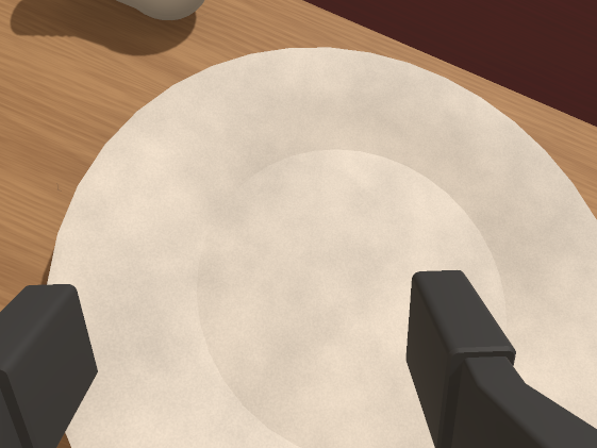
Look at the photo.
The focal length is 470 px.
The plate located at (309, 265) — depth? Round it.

~20 cm

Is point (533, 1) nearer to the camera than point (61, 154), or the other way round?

Point (61, 154)

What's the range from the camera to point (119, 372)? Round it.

~16 cm

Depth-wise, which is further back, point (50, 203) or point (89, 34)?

Point (89, 34)

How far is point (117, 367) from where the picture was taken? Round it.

~16 cm

